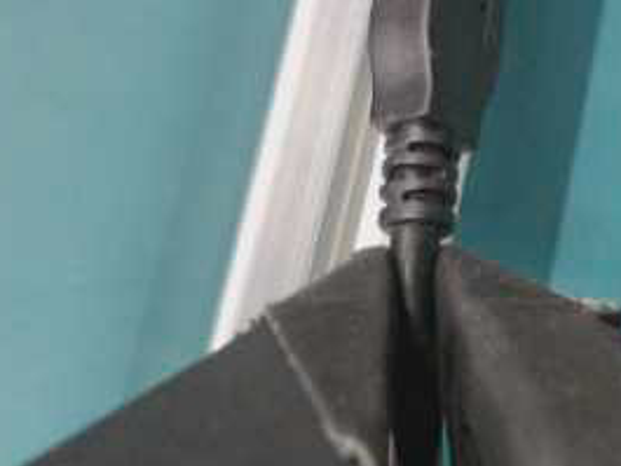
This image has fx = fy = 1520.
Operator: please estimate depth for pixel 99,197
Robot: 23.6 cm
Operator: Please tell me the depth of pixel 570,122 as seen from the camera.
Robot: 24.8 cm
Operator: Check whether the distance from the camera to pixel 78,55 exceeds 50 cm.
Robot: no
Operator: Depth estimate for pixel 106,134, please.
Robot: 23.9 cm
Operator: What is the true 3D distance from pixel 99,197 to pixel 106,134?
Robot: 1.0 cm
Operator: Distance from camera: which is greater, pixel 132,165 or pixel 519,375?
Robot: pixel 132,165
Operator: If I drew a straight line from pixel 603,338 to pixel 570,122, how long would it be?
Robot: 13.4 cm
